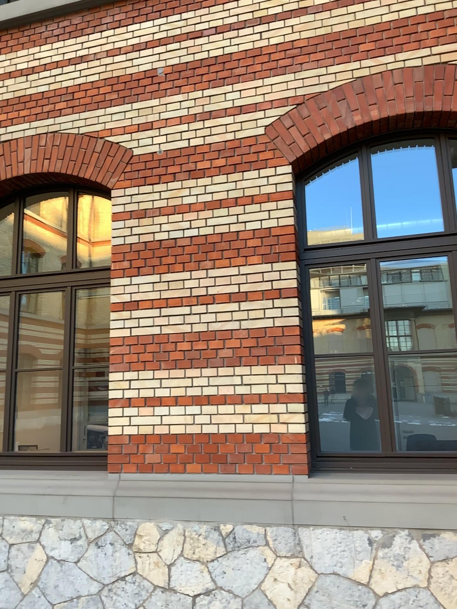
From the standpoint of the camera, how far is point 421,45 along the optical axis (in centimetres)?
386

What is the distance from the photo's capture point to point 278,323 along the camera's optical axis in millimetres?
3799

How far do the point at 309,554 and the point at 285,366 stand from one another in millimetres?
1258

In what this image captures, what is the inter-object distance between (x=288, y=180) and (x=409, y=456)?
2234mm

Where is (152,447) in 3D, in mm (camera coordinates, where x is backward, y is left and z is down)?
(-3879, 577, 1146)

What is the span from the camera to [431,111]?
12.3 feet

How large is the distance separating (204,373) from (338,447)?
1.14m

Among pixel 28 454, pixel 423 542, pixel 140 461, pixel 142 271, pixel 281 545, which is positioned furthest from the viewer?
pixel 28 454

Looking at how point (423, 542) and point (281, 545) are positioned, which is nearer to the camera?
point (423, 542)

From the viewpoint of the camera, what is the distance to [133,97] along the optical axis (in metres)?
4.54

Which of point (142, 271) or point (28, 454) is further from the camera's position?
point (28, 454)

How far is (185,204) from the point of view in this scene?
4148 mm

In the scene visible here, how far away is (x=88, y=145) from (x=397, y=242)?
2791 mm

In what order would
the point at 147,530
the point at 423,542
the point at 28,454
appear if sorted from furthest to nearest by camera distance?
the point at 28,454 → the point at 147,530 → the point at 423,542

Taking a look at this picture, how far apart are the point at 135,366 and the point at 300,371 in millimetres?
1302

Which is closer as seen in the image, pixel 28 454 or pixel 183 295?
pixel 183 295

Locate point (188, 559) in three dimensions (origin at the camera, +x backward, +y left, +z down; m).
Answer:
(-3.56, 0.28, 1.84)

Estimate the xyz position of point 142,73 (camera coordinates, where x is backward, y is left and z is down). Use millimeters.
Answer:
(-4543, 761, -2015)

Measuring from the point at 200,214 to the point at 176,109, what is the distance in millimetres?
1006

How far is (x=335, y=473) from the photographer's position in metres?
3.54

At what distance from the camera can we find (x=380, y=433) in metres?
3.70

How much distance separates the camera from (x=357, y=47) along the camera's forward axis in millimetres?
4004

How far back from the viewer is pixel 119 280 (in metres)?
4.20
